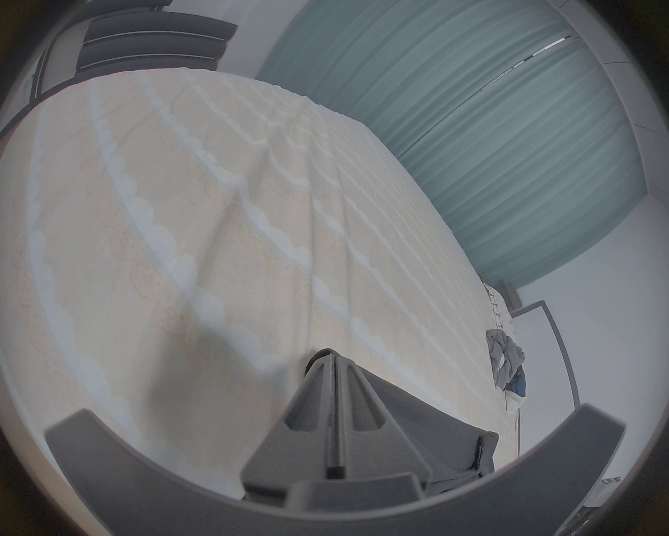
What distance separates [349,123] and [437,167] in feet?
2.750

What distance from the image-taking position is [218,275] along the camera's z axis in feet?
0.333

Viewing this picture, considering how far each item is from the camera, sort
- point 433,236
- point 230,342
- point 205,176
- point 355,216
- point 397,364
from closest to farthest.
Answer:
point 230,342 < point 205,176 < point 397,364 < point 355,216 < point 433,236

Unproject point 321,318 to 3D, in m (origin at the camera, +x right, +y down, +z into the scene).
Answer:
(-0.010, 0.038, 0.138)

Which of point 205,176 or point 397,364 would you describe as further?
point 397,364

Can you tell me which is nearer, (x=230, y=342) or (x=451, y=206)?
(x=230, y=342)

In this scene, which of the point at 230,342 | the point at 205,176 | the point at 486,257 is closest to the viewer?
the point at 230,342

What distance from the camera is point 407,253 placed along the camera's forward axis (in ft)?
1.024

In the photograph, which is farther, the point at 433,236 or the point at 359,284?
the point at 433,236

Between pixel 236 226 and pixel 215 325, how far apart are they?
0.072 metres

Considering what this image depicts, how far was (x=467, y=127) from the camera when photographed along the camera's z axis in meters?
0.876

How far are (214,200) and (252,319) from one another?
0.093 m

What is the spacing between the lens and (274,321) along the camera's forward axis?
113mm

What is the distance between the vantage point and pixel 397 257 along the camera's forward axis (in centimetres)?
27.5

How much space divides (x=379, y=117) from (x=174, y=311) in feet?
5.320

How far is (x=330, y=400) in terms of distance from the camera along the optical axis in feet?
0.195

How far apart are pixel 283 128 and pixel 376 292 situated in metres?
0.285

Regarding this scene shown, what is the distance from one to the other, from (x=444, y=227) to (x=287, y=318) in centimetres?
94.6

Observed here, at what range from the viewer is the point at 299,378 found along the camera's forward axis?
0.344 feet

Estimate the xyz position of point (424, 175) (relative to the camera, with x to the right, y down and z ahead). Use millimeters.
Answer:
(687, -710, 1192)

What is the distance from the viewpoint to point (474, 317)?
1.642 feet

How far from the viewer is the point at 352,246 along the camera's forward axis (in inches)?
8.21

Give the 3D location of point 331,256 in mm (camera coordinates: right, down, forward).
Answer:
(-3, -12, 176)
